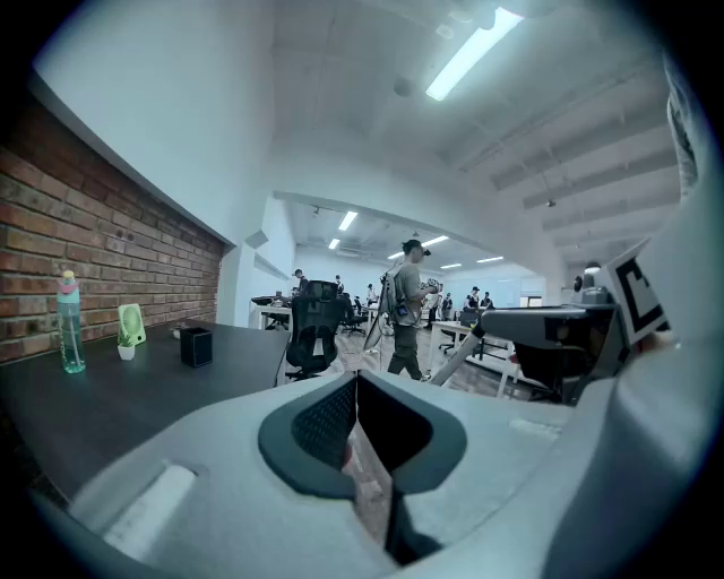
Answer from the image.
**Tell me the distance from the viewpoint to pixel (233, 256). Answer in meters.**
approx. 1.439 m

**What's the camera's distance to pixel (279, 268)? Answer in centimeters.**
approx. 370.8 cm

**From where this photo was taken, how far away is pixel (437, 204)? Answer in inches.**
approx. 90.2 in

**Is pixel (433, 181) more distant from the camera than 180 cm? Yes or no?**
yes

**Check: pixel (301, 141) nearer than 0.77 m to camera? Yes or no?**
no

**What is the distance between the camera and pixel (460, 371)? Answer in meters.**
approx. 2.355 m

